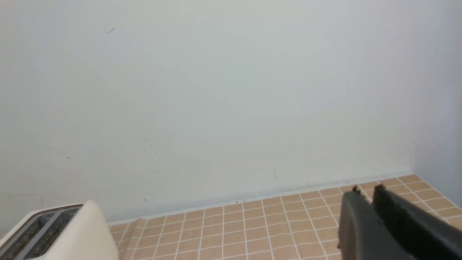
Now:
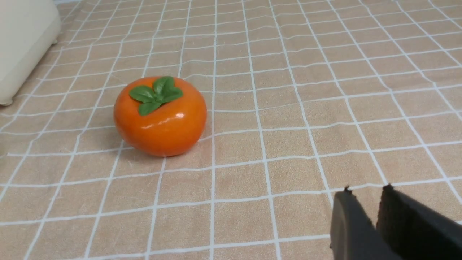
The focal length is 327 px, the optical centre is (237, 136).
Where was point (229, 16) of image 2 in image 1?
[257, 232]
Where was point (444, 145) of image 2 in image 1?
out of view
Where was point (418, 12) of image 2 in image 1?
hidden
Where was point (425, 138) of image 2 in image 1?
out of view
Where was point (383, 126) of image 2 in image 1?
out of view
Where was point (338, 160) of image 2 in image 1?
out of view
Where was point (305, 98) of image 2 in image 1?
out of view
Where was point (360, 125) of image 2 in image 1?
out of view
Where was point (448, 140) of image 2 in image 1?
out of view
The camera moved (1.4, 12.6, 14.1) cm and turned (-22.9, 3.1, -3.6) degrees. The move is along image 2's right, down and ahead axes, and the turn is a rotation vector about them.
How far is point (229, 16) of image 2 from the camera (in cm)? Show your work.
Same point in image 1: (257, 232)
Lens distortion: small
Without the rotation = (257, 232) rotated by (22.9, -3.1, 3.6) degrees = (237, 99)
Disparity in y = 99 - 16 = 83 px
Pixels from centre = 99 - 136 = -37 px
Depth = (focal length × move down - pixels from centre × move ahead) / disparity = (327 × 12.6 - (-37) × 14.1) / 83 = (4120.2 - (-521.7)) / 83 = 4641.9 / 83 = 55.9 cm
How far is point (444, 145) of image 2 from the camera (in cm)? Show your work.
Same point in image 1: out of view, so can't triangulate
Depth by eye ≈ 29.5 cm
